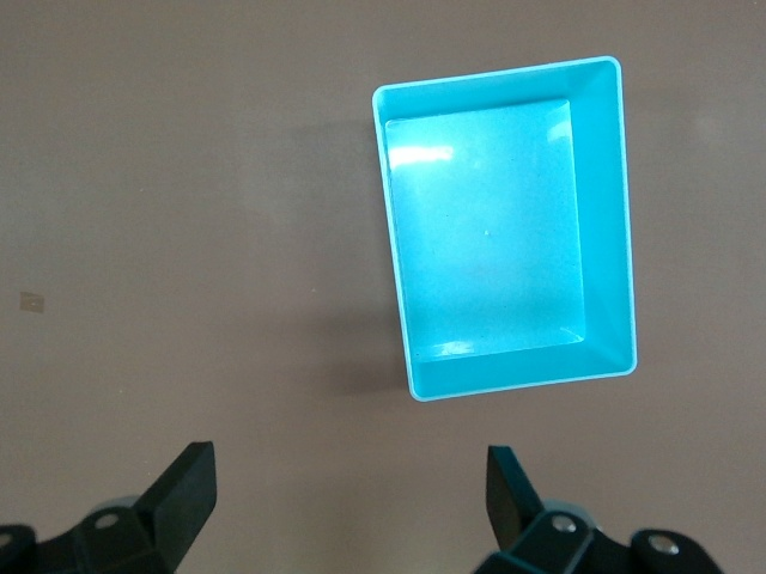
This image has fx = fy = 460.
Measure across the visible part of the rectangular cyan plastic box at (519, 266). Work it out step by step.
Real span ≈ 31.6 cm
Opposite edges: (494, 73), (535, 384)
Span in the image = √((535 - 494)² + (384 - 73)²) = 314 px
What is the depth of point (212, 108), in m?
0.538
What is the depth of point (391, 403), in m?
0.586
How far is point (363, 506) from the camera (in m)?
0.605
